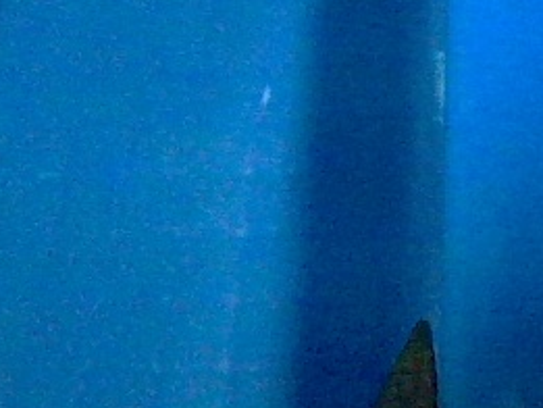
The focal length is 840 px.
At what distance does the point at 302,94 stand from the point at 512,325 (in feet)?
0.667

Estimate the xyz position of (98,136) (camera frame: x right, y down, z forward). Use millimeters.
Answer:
(-56, -23, 288)

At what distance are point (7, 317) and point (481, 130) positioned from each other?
0.689ft

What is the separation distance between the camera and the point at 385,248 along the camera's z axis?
0.824 feet

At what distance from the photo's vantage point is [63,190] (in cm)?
28.3

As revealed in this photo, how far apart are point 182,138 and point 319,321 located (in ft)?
0.259

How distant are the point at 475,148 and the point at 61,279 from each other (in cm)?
20.3

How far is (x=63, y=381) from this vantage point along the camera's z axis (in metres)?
0.257

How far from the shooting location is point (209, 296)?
25.8 cm

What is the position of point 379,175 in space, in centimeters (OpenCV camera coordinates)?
(3.5, -0.9, 26.3)

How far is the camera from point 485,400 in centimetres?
7.8

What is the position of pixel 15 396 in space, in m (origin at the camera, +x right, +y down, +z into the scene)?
(-0.072, 0.055, 0.258)

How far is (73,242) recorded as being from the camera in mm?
275

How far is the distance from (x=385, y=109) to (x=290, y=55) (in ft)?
0.124

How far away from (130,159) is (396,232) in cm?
9.1

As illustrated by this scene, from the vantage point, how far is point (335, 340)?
242 mm

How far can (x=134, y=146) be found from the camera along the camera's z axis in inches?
11.18

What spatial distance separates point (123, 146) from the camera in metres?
0.285
